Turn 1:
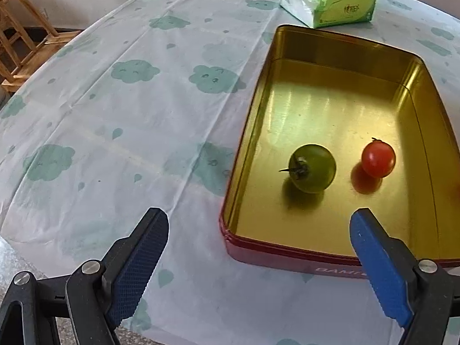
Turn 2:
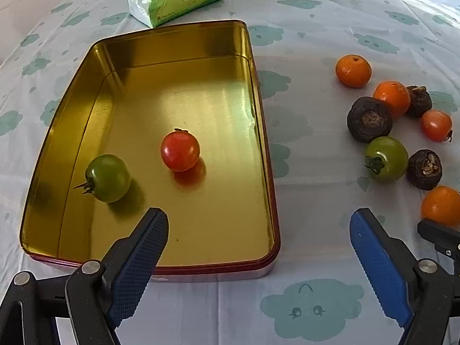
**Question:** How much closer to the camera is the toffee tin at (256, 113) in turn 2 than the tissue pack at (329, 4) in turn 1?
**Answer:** 158 mm.

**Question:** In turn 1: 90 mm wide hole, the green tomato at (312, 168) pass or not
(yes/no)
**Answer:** Yes.

